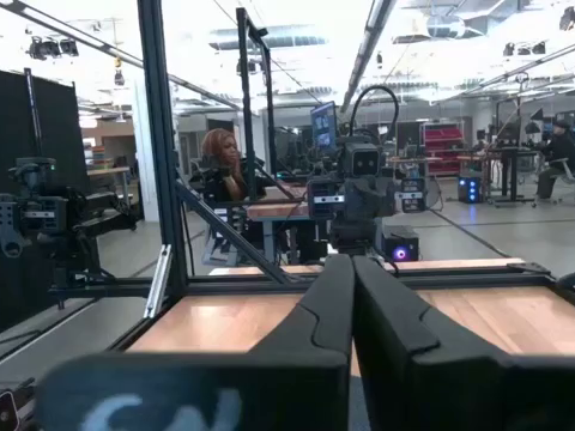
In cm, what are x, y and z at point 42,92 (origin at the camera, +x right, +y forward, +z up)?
(-163.1, 270.4, 82.1)

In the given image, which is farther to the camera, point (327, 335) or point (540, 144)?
point (540, 144)

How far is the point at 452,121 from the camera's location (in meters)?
4.760

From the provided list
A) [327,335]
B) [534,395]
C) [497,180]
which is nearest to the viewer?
[534,395]

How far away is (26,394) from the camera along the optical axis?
451mm

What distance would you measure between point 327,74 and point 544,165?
2.918 meters

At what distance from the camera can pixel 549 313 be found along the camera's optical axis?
2.059 ft

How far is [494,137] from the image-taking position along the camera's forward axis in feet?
15.394

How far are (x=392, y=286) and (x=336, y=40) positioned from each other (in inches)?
179.57

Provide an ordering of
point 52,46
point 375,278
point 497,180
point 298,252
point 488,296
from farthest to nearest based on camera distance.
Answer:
point 497,180 → point 52,46 → point 298,252 → point 488,296 → point 375,278

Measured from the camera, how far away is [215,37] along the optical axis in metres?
4.228

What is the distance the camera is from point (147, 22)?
0.743 metres

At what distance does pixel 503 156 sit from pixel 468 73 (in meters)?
1.094

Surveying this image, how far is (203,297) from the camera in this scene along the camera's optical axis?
822mm

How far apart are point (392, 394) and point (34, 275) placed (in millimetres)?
3170

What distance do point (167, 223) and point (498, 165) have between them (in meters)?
4.920

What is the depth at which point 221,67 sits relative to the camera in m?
4.313

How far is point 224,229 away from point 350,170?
318 millimetres

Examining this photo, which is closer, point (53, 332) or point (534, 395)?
point (534, 395)

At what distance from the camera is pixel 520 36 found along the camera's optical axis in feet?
14.358

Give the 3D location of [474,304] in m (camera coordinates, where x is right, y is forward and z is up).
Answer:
(0.340, 0.688, -0.162)

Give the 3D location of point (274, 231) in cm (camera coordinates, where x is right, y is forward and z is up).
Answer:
(-6.3, 209.8, -8.6)

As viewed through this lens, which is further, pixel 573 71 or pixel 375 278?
pixel 573 71
